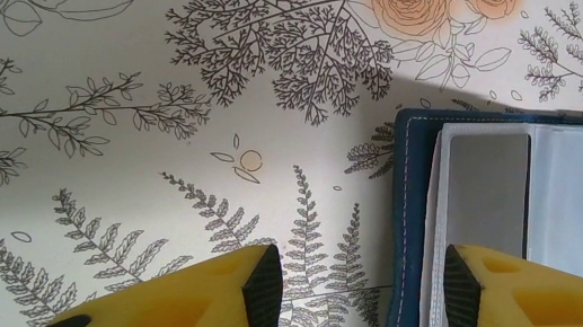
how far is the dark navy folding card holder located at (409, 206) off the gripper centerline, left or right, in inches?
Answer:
0.7in to the right
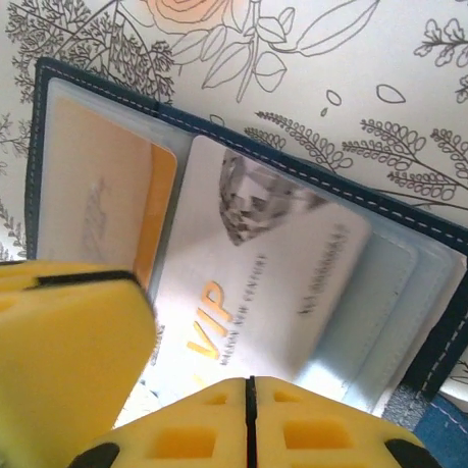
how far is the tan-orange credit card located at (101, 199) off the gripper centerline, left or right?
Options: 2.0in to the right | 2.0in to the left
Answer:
2.0in to the left
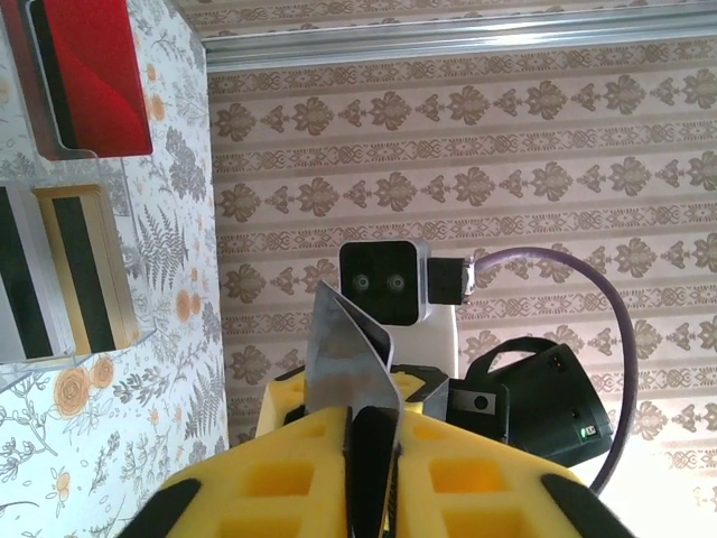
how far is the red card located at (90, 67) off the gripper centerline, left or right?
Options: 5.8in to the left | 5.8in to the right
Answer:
5.8in to the left
